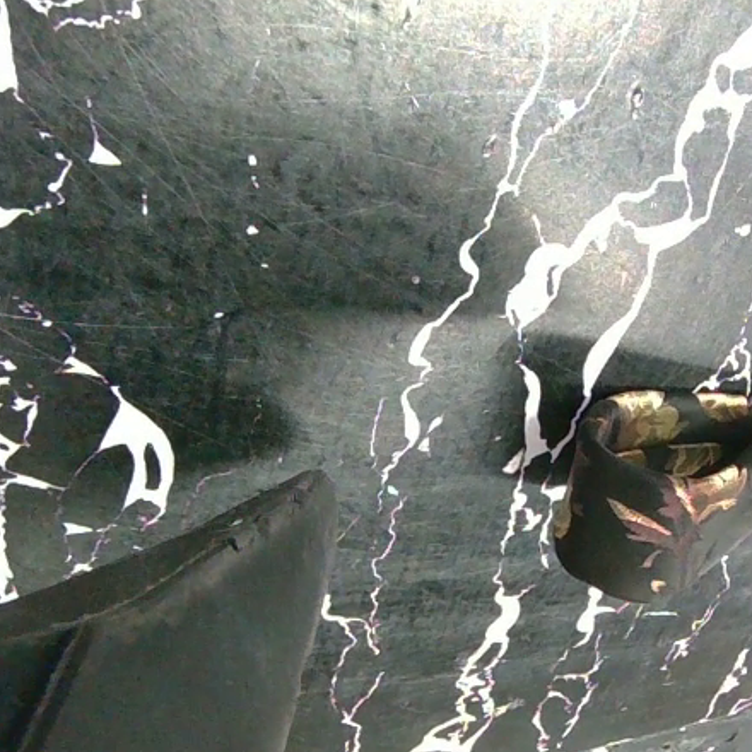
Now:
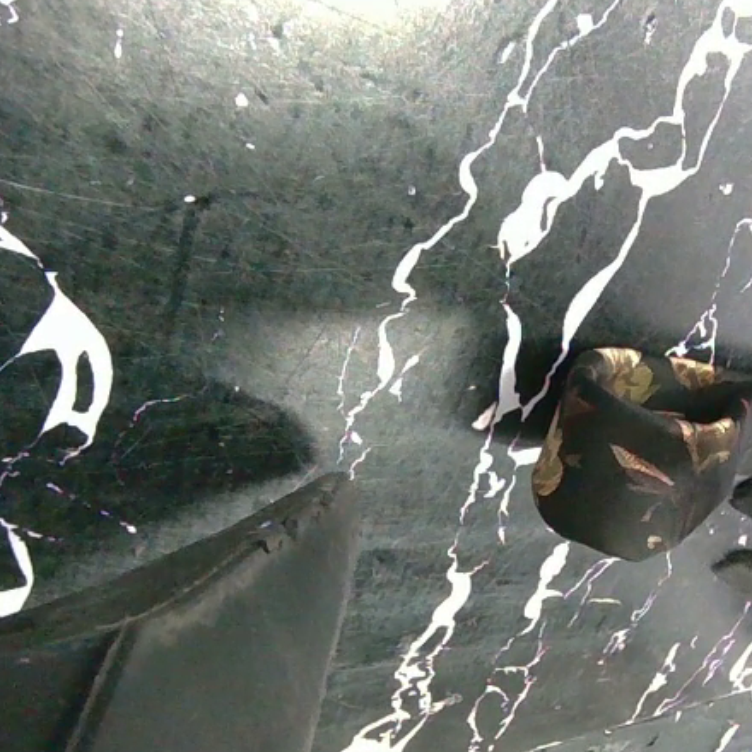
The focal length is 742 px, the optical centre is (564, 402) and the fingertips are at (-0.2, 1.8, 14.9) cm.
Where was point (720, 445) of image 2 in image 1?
[720, 495]
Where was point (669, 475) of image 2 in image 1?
[665, 526]
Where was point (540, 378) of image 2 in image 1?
[565, 423]
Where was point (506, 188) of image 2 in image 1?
[508, 264]
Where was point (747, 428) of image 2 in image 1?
out of view
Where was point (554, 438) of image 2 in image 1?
[570, 483]
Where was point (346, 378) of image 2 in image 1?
[376, 442]
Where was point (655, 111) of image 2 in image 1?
[653, 173]
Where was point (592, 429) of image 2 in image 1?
[591, 483]
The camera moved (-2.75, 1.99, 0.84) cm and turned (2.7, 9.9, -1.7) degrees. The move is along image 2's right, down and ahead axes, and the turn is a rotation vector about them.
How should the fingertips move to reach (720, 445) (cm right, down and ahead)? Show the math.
In image 1: (720, 495)
Lens distortion: small
Without the rotation = (720, 495) rotated by (-2.7, -9.9, 1.7) degrees = (587, 531)
Shift in x = 587 - 720 = -133 px
Pixels from centre = 587 - 564 = 23 px
Depth = (focal length × move right - pixels from centre × move ahead) / shift = (742 × (-2.75) - 23 × 0.84) / (-133) = (-2040.5 - 19.32) / (-133) = -2059.82 / (-133) = 15.5 cm
Right of the camera = (x - centre x) × depth / focal length = (720 - 564) × 15.5 / 742 = 3.3 cm
Down from the camera = (y - centre y) × depth / focal length = (445 - 402) × 15.5 / 742 = 0.9 cm
From the fingertips = (right, down, depth) - fingertips = (3.3, 0.9, 15.5) - (-0.2, 1.8, 14.9) = (3.5, -0.9, 0.6) cm
Would closing now pinch that exact spot? maybe
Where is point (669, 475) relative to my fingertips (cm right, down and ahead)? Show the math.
In image 1: (665, 526)
Lens distortion: small
Without the rotation = (665, 526) rotated by (-2.7, -9.9, 1.7) degrees = (532, 562)
Shift in x = 532 - 669 = -137 px
Pixels from centre = 532 - 564 = -32 px
Depth = (focal length × move right - pixels from centre × move ahead) / shift = (742 × (-2.75) - (-32) × 0.84) / (-137) = (-2040.5 - (-26.88)) / (-137) = -2013.62 / (-137) = 14.7 cm
Right of the camera = (x - centre x) × depth / focal length = (669 - 564) × 14.7 / 742 = 2.1 cm
Down from the camera = (y - centre y) × depth / focal length = (475 - 402) × 14.7 / 742 = 1.4 cm
From the fingertips = (right, down, depth) - fingertips = (2.1, 1.4, 14.7) - (-0.2, 1.8, 14.9) = (2.3, -0.4, -0.2) cm
Would closing now pinch that exact spot? maybe
